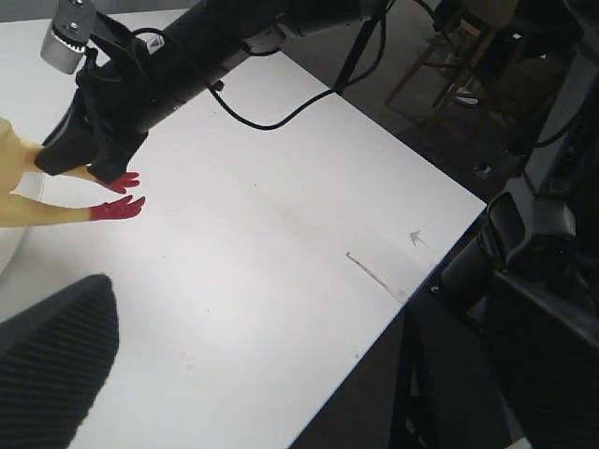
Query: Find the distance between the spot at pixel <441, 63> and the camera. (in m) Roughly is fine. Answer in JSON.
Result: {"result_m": 3.25}
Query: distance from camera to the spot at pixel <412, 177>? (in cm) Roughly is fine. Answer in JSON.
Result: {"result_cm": 77}
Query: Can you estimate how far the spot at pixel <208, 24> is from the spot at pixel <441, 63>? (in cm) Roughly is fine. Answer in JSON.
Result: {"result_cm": 323}
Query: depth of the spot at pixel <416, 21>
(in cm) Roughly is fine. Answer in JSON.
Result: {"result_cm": 375}
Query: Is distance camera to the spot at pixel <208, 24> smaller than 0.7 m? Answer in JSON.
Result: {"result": true}
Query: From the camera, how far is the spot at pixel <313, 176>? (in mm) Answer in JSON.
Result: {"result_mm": 674}
